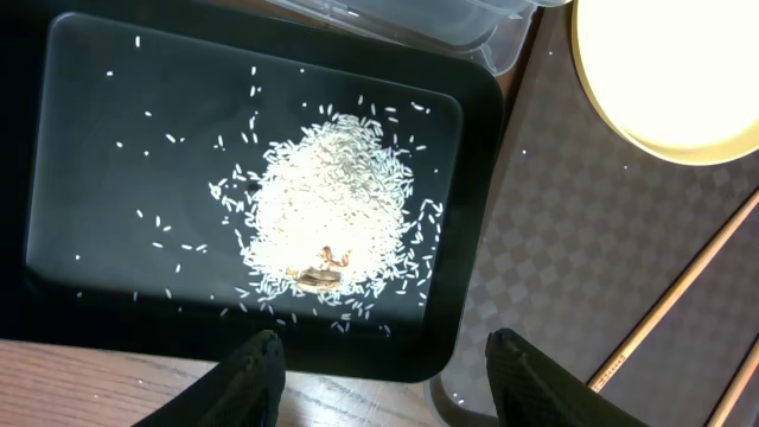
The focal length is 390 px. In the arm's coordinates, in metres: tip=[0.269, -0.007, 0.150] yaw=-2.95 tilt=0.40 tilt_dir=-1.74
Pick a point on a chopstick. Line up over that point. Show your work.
Chopstick: pixel (686, 279)
Going straight down, the gripper lands at: (345, 246)
Error right in the picture ≈ 0.251 m
Error up in the picture ≈ -0.028 m
Picture right, in the arm's axes = (cos(yaw), sin(yaw)) = (cos(-2.95), sin(-2.95)) = (-0.982, -0.190)
Picture up, in the arm's axes = (-sin(yaw), cos(yaw)) = (0.190, -0.982)
Move = error right × picture right + error up × picture up = 0.251 × (-0.982, -0.190) + (-0.028) × (0.190, -0.982) = (-0.252, -0.020) m
Target = tip + move = (0.269, -0.007) + (-0.252, -0.020) = (0.017, -0.027) m
Length of the move = √((-0.252)² + (-0.020)²) = 0.253 m
Lined up already (within 0.02 m)? 0.253 ≥ 0.02, so no
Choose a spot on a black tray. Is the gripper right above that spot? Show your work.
Black tray: pixel (99, 182)
Going straight down, the gripper lands at: (345, 246)
Error right in the picture ≈ -0.145 m
Error up in the picture ≈ 0.040 m
Picture right, in the arm's axes = (cos(yaw), sin(yaw)) = (cos(-2.95), sin(-2.95)) = (-0.982, -0.190)
Picture up, in the arm's axes = (-sin(yaw), cos(yaw)) = (0.190, -0.982)
Move = error right × picture right + error up × picture up = -0.145 × (-0.982, -0.190) + 0.040 × (0.190, -0.982) = (0.150, -0.012) m
Target = tip + move = (0.269, -0.007) + (0.150, -0.012) = (0.419, -0.019) m
Length of the move = √(0.150² + (-0.012)²) = 0.150 m
Lined up (within 0.02 m)? 0.150 ≥ 0.02, so no
